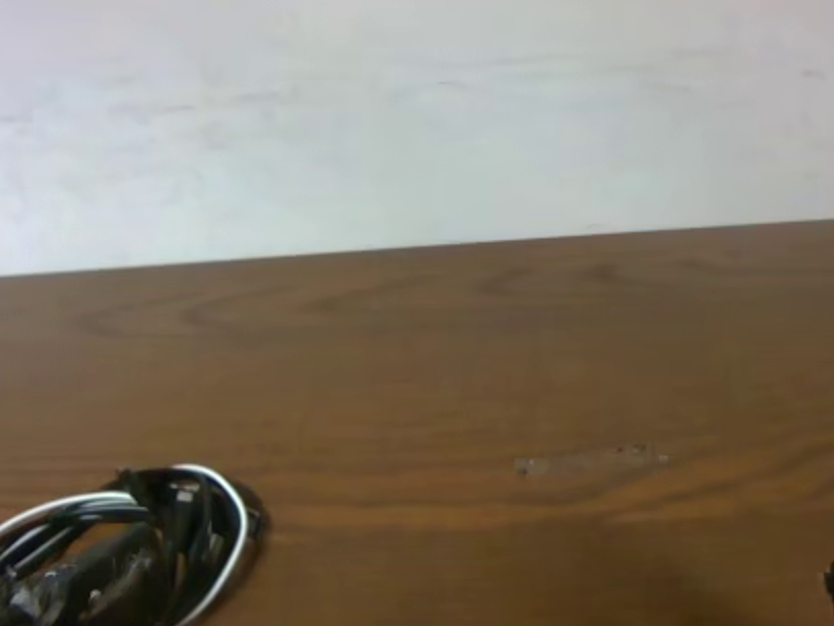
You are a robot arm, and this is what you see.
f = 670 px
<question>Left of the end effector or right of it, where's the faint pale scuff at column 594, row 460? Reply in plain English.</question>
<answer>Should be right.</answer>
<question>Still short of the faint pale scuff at column 594, row 460 after the jaws advance 50 centimetres straight ahead?</question>
<answer>no</answer>
